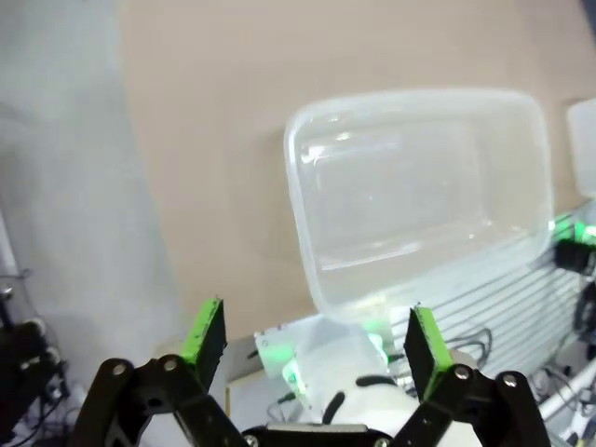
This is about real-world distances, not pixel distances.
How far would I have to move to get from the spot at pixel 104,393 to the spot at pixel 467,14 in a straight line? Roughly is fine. 0.59 m
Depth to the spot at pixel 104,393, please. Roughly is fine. 0.08 m
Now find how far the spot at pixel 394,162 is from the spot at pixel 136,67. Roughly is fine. 0.34 m
